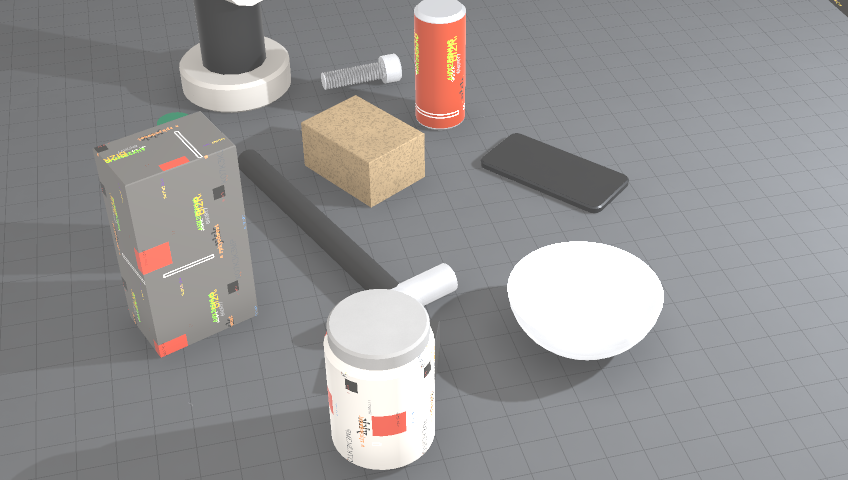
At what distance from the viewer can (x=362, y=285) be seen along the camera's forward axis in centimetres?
104.3

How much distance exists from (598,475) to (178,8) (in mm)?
875

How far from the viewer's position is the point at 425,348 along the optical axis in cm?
84.6

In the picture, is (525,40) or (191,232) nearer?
(191,232)

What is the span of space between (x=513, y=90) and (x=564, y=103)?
0.201ft

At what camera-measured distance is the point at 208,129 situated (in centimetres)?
93.8

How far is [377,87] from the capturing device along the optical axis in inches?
52.25

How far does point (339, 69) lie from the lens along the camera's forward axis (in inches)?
51.57

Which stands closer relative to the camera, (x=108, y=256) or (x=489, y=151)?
(x=108, y=256)

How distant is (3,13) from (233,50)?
39.3cm

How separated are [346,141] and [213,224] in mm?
235

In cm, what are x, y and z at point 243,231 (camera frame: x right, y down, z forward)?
(-14.9, -0.7, 97.1)

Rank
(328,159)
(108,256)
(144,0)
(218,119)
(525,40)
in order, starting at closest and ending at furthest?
(108,256), (328,159), (218,119), (525,40), (144,0)

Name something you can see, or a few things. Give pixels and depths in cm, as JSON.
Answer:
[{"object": "bowl", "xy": [585, 299], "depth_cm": 103.4}, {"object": "box", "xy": [363, 150], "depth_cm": 113.4}]

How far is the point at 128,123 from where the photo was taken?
1.275 metres

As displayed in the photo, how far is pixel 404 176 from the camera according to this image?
3.825 feet

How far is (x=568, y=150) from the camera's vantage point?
48.23 inches

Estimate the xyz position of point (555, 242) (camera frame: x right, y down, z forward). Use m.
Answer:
(0.123, 0.002, 1.106)
